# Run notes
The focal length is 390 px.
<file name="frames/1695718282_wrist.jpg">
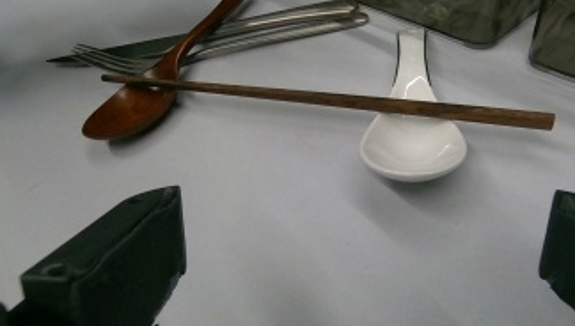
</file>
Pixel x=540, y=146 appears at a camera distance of 0.155 m.
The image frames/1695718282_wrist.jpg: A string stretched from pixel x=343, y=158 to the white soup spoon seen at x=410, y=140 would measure 0.032 m.
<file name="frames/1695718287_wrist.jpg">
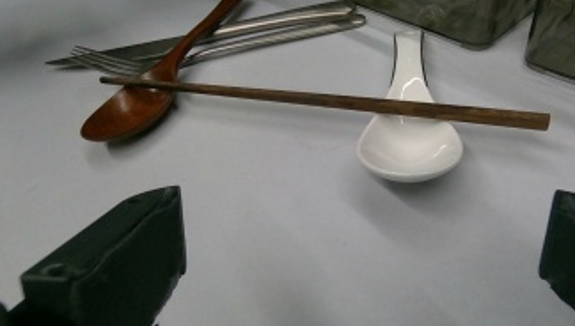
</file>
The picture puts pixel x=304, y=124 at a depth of 0.201 m.
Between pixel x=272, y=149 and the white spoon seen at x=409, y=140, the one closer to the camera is the white spoon seen at x=409, y=140.
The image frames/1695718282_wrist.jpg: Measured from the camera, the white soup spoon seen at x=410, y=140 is 0.164 m away.
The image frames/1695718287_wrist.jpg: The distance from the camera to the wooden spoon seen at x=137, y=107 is 0.233 m.
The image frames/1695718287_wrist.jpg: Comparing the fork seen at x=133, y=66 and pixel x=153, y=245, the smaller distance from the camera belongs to pixel x=153, y=245.
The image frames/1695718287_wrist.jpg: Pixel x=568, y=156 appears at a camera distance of 0.148 m.
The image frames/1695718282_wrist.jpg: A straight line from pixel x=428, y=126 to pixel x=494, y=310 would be 0.079 m long.
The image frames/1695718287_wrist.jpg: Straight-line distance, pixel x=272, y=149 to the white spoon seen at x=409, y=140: 0.067 m.
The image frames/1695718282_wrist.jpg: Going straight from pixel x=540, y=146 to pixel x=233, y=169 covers 0.139 m.
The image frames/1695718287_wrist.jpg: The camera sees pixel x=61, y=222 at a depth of 0.197 m.
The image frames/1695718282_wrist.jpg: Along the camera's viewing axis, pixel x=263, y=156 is 0.192 m out.
